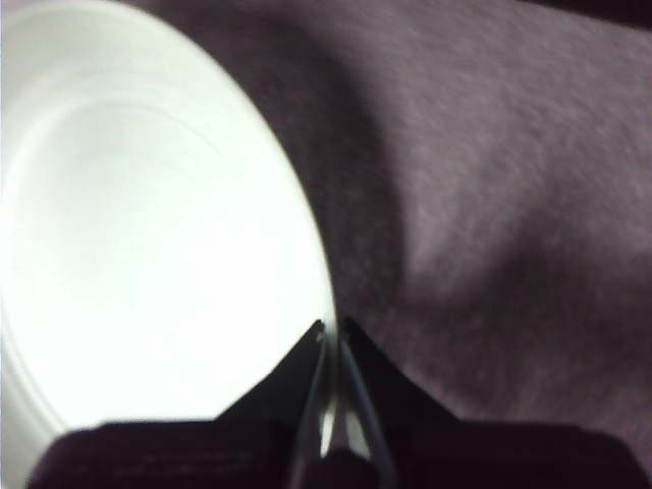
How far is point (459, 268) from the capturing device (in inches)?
4.66

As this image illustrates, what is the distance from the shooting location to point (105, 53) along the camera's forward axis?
0.474 ft

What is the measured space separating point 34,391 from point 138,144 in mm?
113

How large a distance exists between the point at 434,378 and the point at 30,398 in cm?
16.4

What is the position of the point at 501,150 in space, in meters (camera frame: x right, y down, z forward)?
(0.041, -0.023, 0.112)

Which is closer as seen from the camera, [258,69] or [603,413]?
[603,413]

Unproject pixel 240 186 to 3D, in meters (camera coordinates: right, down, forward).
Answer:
(-0.029, -0.017, 0.142)

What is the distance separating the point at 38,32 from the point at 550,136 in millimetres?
151

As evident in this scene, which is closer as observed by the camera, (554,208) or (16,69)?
(554,208)

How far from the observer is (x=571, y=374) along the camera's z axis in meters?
0.105

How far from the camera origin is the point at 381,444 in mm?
74

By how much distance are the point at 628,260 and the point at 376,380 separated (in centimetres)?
5.9

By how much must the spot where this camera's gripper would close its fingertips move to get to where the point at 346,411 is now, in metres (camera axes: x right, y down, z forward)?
(0.002, 0.010, -0.015)

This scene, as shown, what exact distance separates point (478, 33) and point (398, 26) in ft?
0.075

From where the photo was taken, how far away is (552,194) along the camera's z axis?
0.106 metres

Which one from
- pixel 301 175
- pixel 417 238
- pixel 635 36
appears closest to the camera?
pixel 635 36

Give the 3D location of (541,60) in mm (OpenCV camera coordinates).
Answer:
(48, -42, 106)

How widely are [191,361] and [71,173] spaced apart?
8.1 cm

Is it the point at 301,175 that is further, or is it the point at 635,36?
the point at 301,175

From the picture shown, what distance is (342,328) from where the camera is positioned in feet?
0.399

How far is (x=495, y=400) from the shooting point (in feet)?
0.374

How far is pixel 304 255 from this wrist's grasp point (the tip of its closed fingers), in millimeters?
30

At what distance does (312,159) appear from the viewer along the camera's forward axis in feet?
0.471

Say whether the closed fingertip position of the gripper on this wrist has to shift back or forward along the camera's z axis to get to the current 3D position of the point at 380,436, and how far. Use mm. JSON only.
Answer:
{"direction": "back", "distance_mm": 49}

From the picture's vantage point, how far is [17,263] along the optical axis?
0.185 meters

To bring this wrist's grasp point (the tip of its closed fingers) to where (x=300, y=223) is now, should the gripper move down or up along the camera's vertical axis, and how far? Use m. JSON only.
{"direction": "up", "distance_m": 0.035}

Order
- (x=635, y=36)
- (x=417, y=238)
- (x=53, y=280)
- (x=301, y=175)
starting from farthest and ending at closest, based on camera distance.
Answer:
(x=53, y=280)
(x=301, y=175)
(x=417, y=238)
(x=635, y=36)
